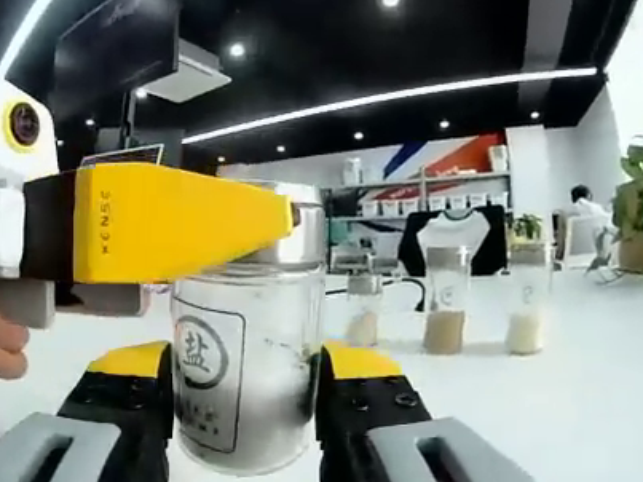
Depth to the spot at pixel (x=286, y=457), please. (Unit: m) Return JSON.
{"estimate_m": 0.1}
Camera distance of the spot at pixel (x=479, y=125)? (Unit: m) Return JSON.
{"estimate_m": 4.8}
distance from camera to the spot at pixel (x=398, y=101)? (Unit: m) Return JSON.
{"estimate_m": 4.6}
How much distance separates the camera from the spot at pixel (x=474, y=161)? (Unit: m) Return JSON.
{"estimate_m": 4.8}
How long would a straight line from the spot at pixel (x=286, y=457) to the spot at pixel (x=532, y=195) be? (Unit: m) Return JSON.
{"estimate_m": 5.2}
